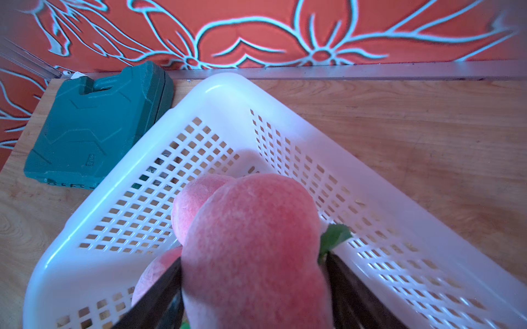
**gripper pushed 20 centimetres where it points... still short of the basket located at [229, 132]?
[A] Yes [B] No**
B

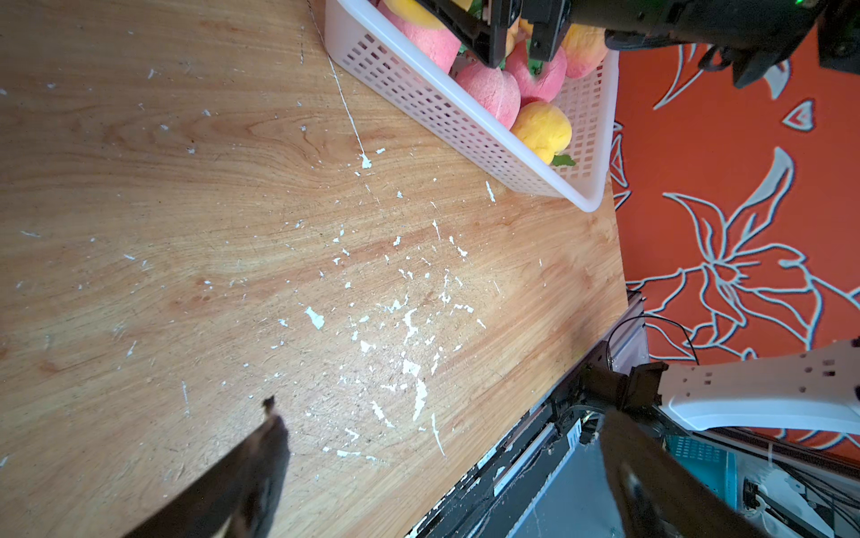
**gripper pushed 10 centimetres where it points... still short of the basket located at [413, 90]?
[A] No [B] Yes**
B

